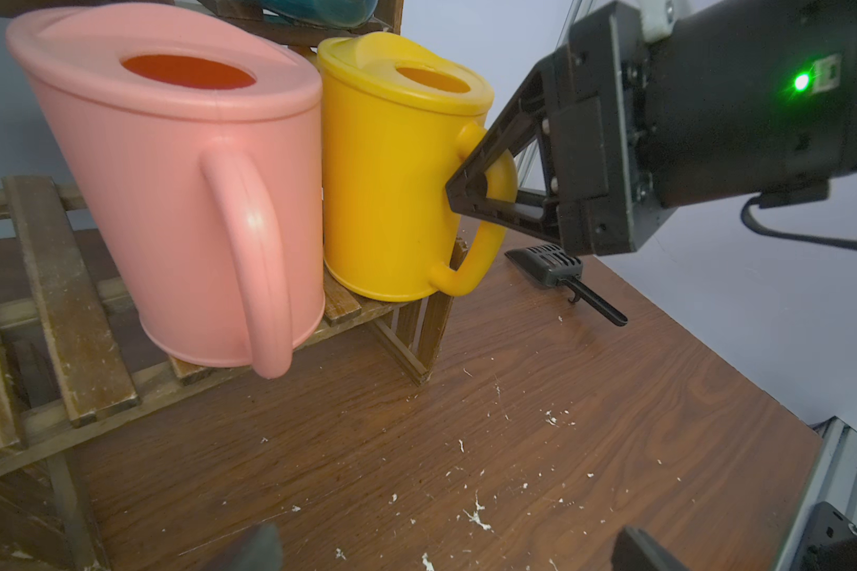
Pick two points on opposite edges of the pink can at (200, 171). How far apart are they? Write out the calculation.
Actual span ≈ 9.0 cm
Endpoints: (95, 222), (319, 114)
Span in the image = √((319 - 95)² + (222 - 114)²) = 249 px
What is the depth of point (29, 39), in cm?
10.5
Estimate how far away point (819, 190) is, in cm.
11.3
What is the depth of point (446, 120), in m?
0.183
